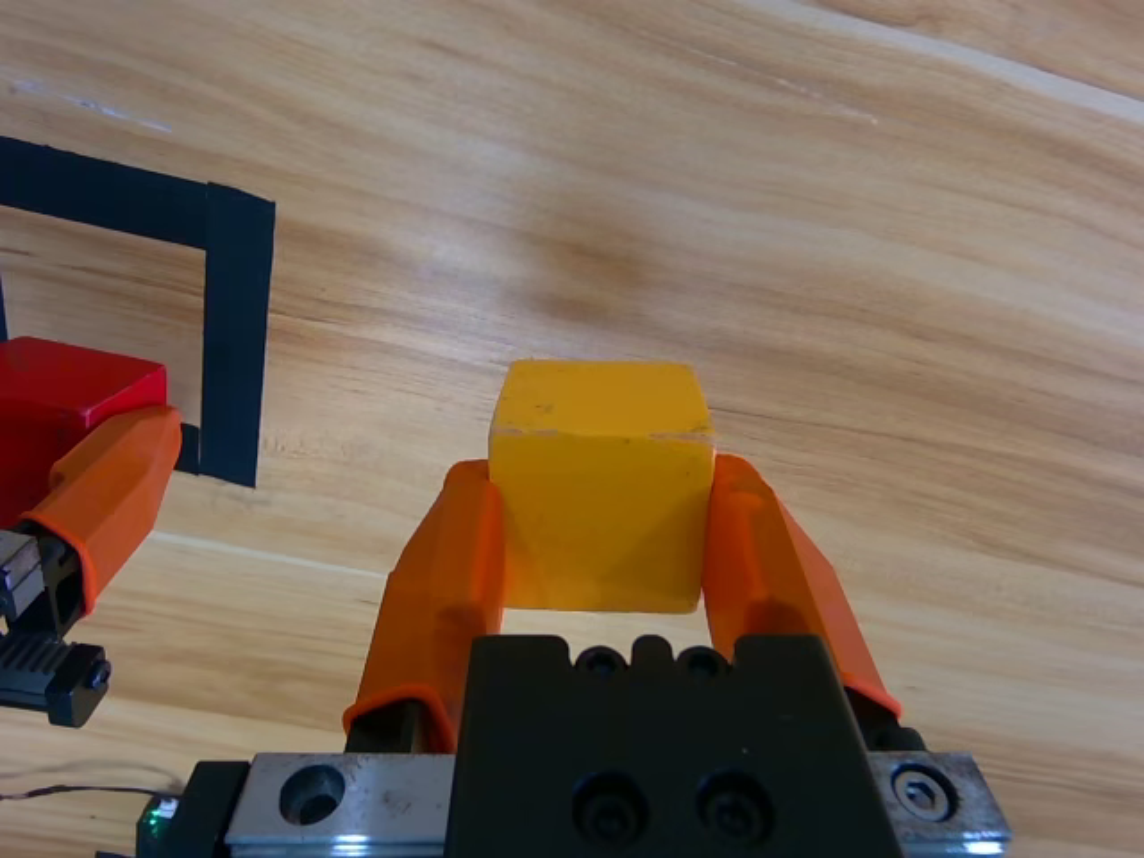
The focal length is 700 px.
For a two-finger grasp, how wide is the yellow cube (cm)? 3.9
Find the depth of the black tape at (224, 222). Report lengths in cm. 21.1
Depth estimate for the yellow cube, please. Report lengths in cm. 12.6
